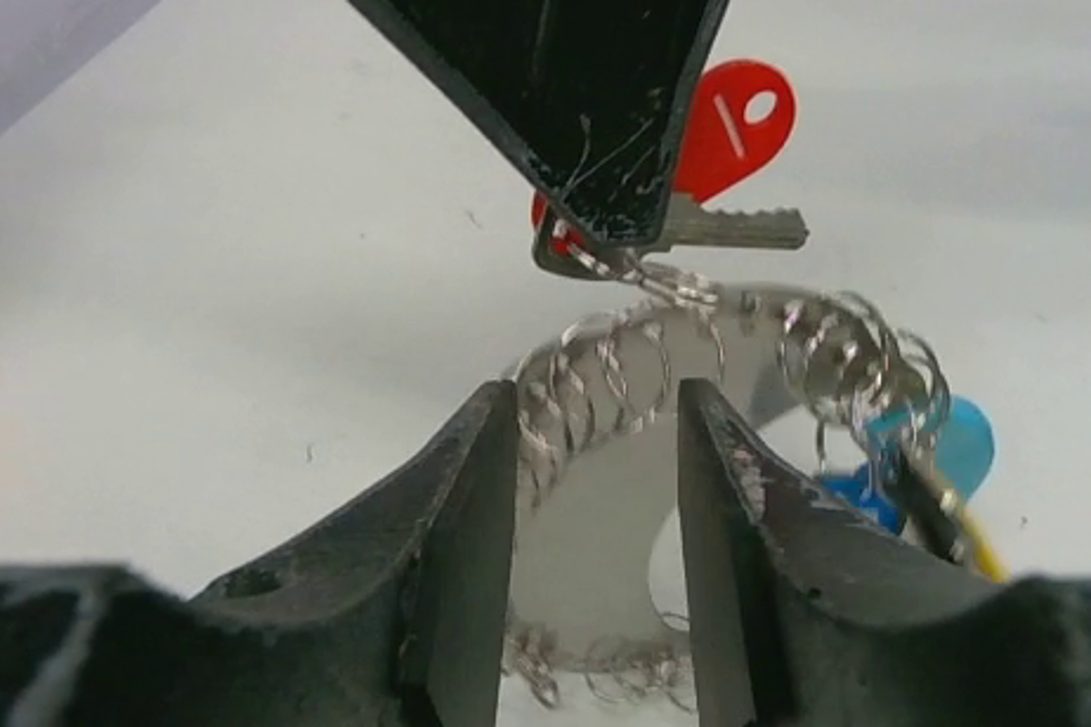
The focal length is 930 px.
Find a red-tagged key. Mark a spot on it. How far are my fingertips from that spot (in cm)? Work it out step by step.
Where the fingertips would meet: pixel (594, 398), depth ≈ 14.9 cm
Red-tagged key: pixel (740, 126), depth ≈ 15.3 cm
Forward = object depth − fingertip depth = 15.3 − 14.9 = 0.4 cm
Right of the fingertips ≈ 2.4 cm
Down from the fingertips ≈ -4.5 cm
Straight-line distance = √(forward² + right² + down²) = √(0.4² + 2.4² + (-4.5)²) = 5.1 cm
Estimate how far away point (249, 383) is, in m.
0.409
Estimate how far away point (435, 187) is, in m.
0.472
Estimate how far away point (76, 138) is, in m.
0.593
